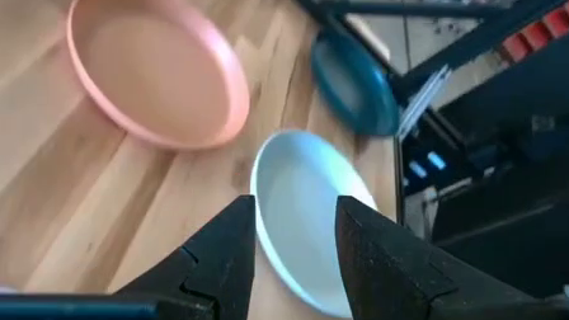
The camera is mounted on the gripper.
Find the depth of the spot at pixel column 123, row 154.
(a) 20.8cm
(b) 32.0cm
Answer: (b)
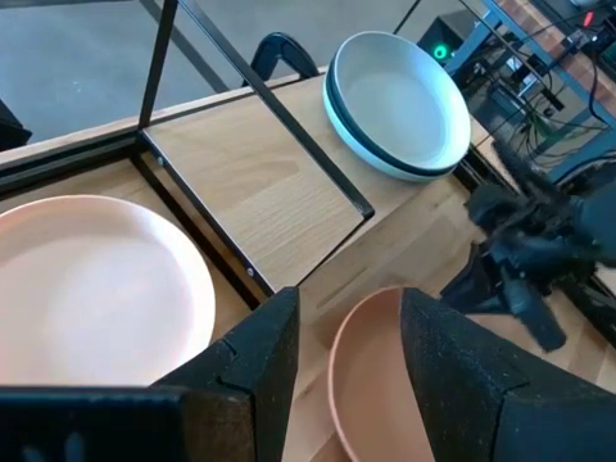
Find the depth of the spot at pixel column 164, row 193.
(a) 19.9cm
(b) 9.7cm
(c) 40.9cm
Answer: (c)
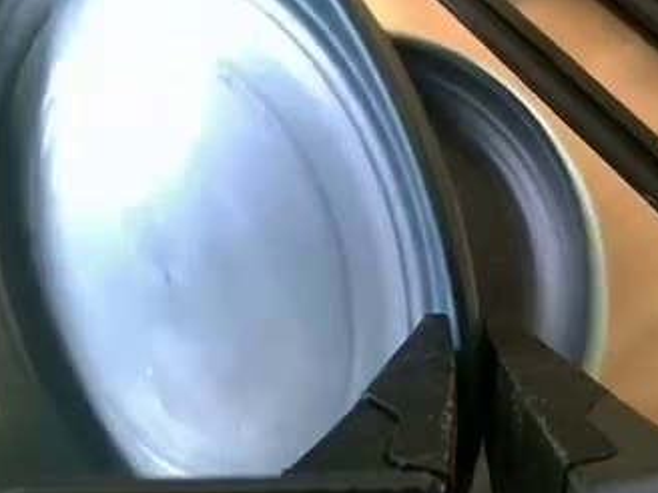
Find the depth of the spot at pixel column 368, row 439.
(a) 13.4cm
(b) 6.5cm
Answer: (b)
